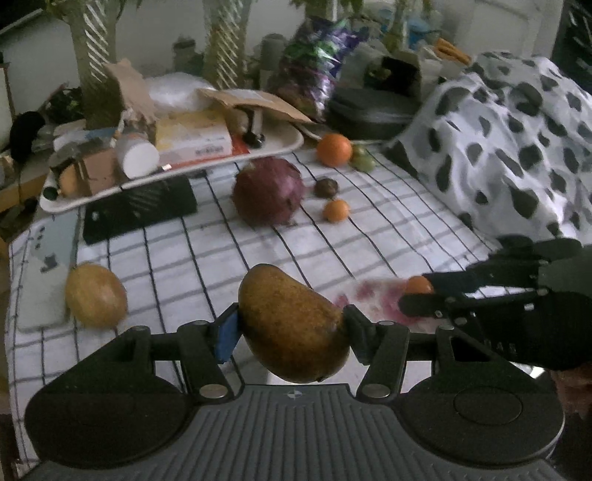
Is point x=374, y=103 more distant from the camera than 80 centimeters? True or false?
false

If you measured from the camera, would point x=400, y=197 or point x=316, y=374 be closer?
point x=316, y=374

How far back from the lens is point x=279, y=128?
45.2 centimeters

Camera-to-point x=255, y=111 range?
40.3 centimeters

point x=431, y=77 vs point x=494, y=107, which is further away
point x=431, y=77

